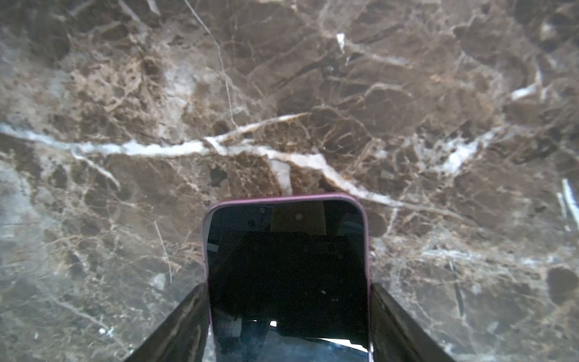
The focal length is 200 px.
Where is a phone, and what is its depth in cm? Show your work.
Location: (288, 281)
Edge pixels: (207, 283), (368, 277)
Size in the image = sqrt((368 - 207)^2 + (283 - 277)^2) = 161 px
Physical size: about 7.5 cm
Depth = focal length * physical size / size in the image = 200 * 7.5 / 161 = 9.3 cm
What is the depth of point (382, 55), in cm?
9.0
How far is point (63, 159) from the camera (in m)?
0.094
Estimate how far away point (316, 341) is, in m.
0.097
